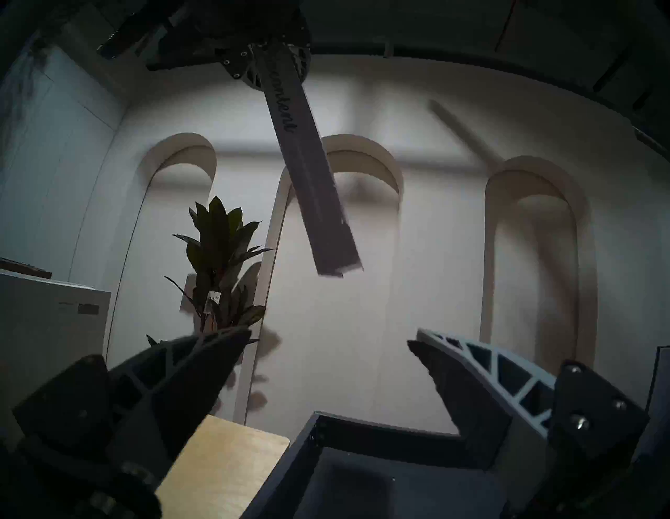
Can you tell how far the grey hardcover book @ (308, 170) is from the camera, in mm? 191
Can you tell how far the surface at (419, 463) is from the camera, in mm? 357
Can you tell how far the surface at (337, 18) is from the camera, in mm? 2873
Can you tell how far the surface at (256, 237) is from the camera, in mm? 1580
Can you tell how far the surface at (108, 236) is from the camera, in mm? 1738
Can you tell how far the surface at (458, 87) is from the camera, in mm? 1648
